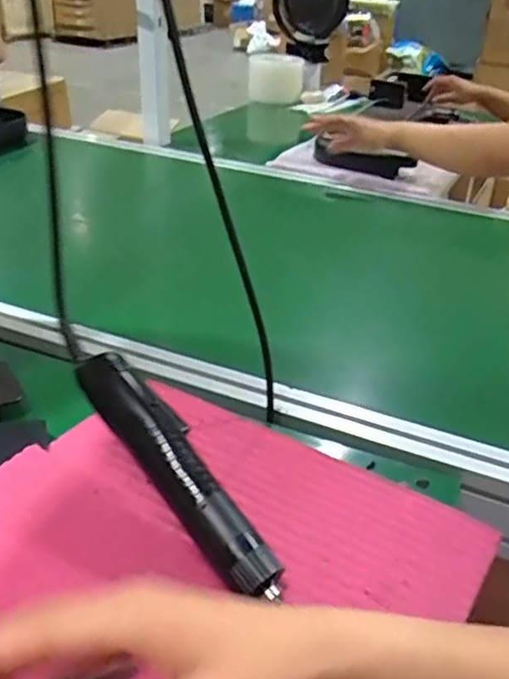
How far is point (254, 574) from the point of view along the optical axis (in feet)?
1.235

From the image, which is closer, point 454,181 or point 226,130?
point 454,181

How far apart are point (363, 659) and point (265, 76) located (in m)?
1.590

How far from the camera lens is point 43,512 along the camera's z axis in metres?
0.437

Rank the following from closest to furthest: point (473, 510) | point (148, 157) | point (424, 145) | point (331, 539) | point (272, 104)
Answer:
point (331, 539)
point (473, 510)
point (424, 145)
point (148, 157)
point (272, 104)

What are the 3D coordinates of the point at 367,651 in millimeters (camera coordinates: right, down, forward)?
(50, 138, 280)

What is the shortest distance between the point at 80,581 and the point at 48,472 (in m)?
0.097

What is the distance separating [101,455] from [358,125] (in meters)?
0.791

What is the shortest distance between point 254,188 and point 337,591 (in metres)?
0.847

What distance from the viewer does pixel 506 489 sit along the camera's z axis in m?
0.502

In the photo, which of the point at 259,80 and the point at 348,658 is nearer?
the point at 348,658

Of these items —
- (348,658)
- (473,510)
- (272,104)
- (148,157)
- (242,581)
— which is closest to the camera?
(348,658)

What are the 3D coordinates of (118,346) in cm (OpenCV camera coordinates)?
(-13.4, 0.7, 64.0)

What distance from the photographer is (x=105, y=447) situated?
0.492 meters

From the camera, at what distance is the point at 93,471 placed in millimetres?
473

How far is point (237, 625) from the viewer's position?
26.5 centimetres

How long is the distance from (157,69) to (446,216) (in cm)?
60.5

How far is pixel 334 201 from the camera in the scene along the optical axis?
1084 mm

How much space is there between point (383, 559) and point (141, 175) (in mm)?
1065

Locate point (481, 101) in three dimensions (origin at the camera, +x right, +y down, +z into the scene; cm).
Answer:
(52.6, -55.2, 149.5)

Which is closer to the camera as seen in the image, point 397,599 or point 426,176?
point 397,599

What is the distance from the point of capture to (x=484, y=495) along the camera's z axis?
1.672ft

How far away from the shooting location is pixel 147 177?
1313mm
